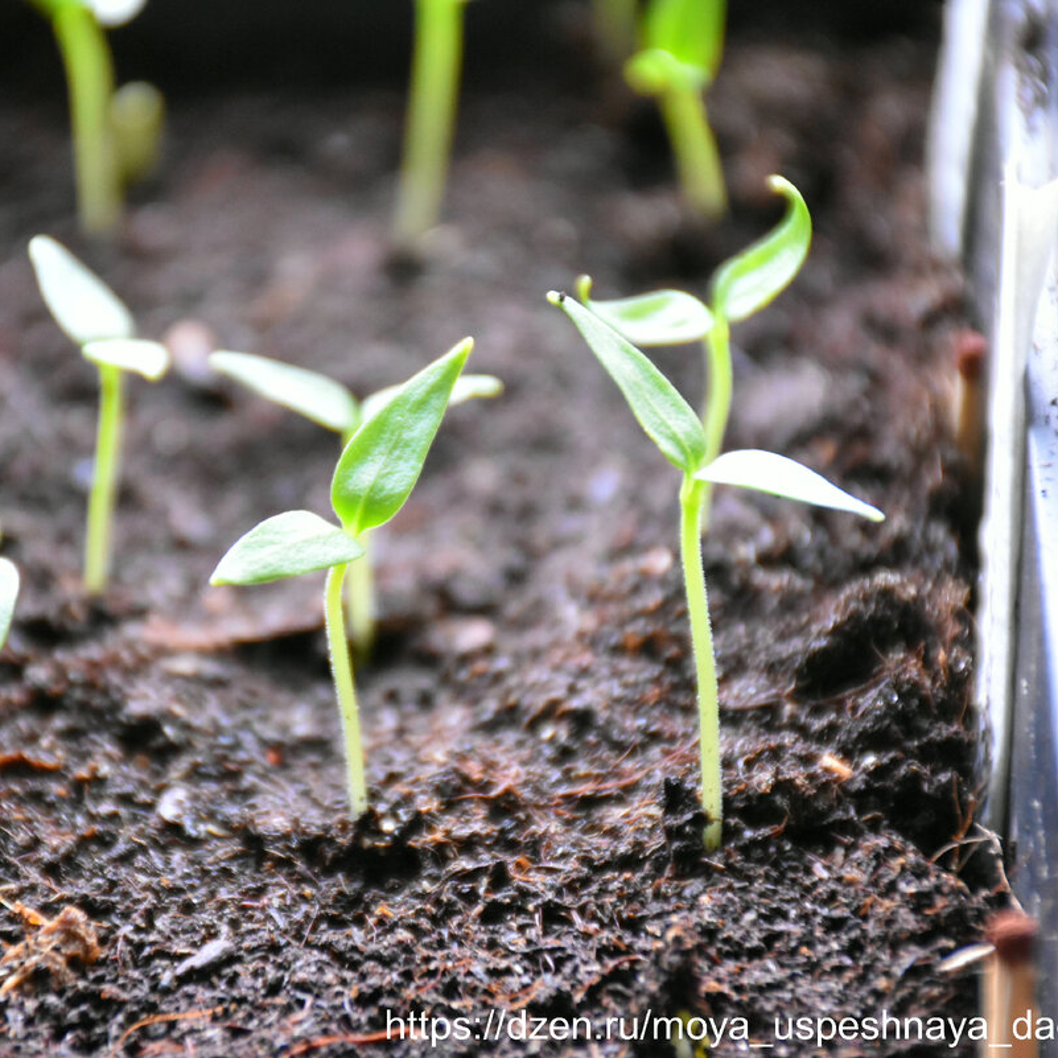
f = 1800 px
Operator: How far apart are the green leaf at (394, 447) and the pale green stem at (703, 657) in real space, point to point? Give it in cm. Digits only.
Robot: 3.1
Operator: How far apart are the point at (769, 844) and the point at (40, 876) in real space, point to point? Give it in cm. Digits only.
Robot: 6.2
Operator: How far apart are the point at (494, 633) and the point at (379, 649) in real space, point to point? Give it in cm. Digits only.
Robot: 1.2
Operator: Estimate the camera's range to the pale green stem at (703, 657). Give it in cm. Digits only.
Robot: 14.7
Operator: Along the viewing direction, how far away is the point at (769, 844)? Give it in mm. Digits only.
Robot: 151
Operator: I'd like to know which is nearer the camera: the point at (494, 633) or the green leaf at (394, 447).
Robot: green leaf at (394, 447)
